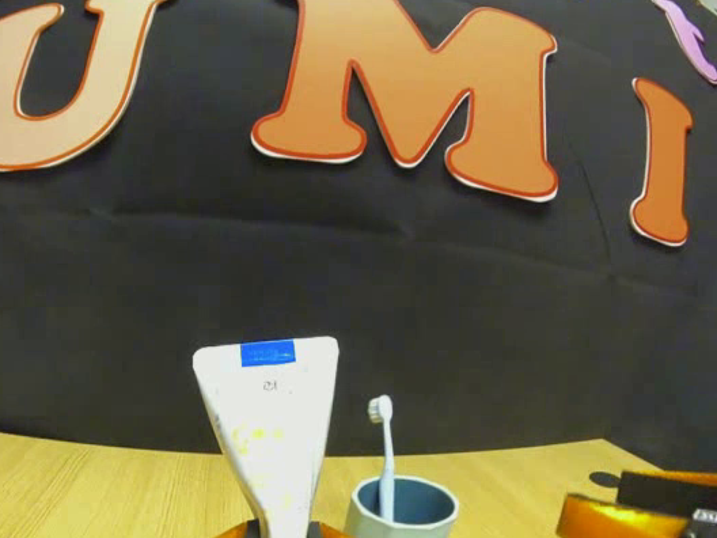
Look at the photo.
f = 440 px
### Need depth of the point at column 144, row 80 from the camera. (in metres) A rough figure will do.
0.44 m

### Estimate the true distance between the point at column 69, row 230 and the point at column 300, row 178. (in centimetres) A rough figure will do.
28 cm

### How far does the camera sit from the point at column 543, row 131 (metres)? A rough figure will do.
0.55 m

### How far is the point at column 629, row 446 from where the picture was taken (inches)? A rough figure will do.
27 in

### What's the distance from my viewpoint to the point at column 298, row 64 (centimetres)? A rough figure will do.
47 cm

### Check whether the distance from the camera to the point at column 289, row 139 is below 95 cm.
Yep

